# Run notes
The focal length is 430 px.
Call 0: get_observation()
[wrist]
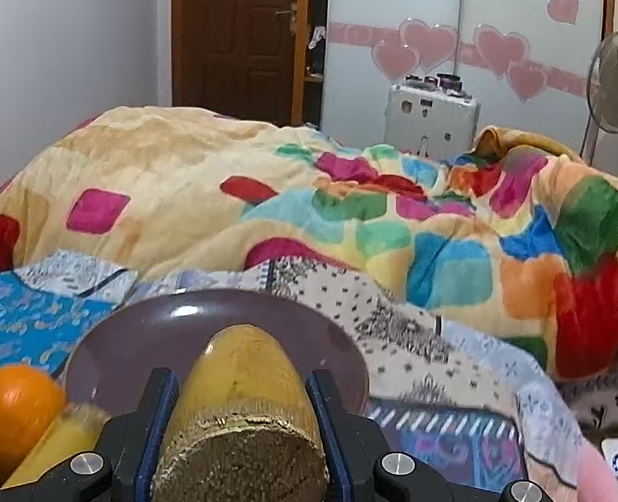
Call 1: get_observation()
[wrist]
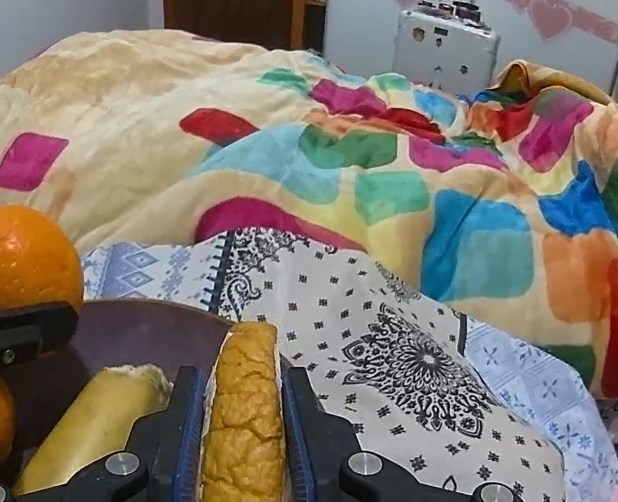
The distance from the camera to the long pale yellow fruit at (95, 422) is 5.1 in.
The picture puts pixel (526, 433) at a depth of 7.8 in.
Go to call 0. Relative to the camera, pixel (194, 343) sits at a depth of 12.1 in.
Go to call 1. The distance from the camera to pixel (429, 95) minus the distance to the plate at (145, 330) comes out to 25.9 in.
